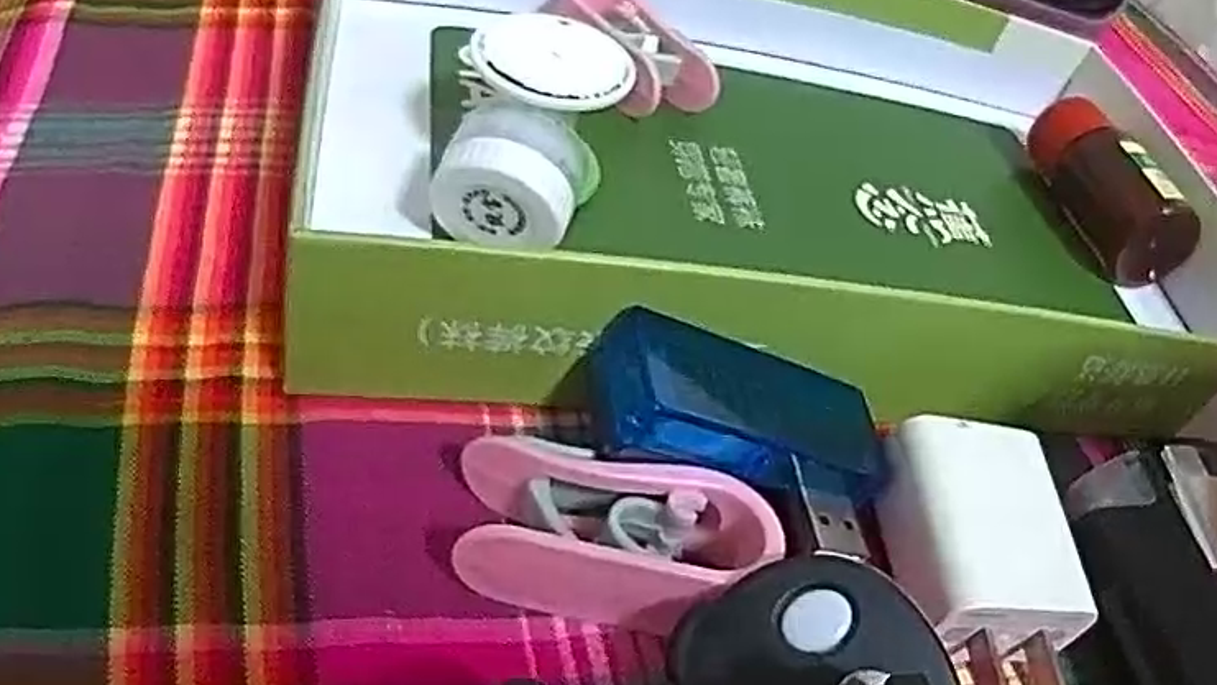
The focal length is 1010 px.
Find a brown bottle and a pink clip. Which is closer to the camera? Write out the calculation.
Brown bottle: pixel (1122, 206), depth ≈ 25.6 cm
Pink clip: pixel (703, 533), depth ≈ 15.7 cm
Compare the depths: 15.7 < 25.6
Answer: pink clip
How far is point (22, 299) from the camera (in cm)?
15.1
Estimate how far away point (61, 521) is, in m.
0.131
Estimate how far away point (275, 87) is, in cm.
21.0
